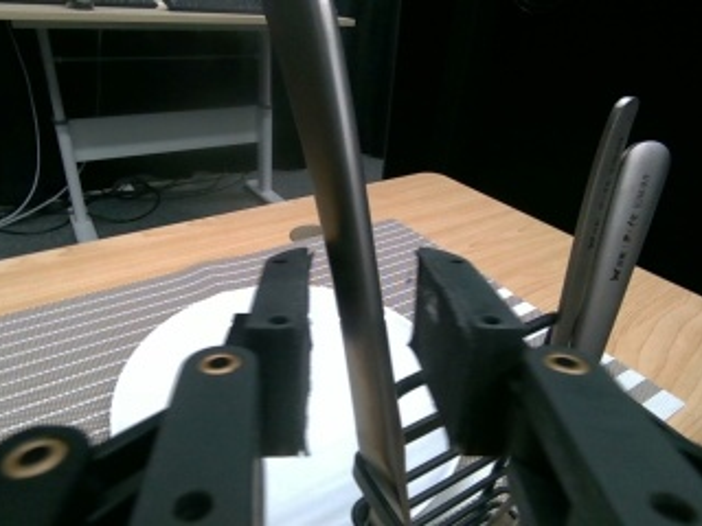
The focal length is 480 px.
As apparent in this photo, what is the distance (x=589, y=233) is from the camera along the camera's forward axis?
0.134 m

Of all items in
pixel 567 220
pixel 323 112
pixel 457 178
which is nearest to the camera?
pixel 323 112

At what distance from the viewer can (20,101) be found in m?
1.547

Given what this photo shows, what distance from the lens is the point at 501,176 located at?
1.442 m

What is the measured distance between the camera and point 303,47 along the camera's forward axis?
0.073m

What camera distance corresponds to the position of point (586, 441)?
57 mm

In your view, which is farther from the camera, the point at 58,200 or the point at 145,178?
the point at 145,178

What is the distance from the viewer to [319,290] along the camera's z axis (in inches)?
14.29

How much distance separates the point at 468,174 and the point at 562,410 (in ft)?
5.074

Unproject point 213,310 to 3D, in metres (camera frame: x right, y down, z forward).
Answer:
(-0.098, 0.034, 0.333)

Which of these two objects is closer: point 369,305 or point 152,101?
point 369,305

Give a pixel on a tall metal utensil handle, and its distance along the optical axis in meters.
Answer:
(341, 220), 0.079 meters

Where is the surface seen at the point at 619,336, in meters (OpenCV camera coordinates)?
(0.209, 0.058, 0.387)

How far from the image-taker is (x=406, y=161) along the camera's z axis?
1.516 m

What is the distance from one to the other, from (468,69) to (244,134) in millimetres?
893

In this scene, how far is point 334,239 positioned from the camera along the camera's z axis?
8.1 centimetres

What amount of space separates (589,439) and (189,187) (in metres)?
2.097

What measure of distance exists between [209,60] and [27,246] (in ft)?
3.093
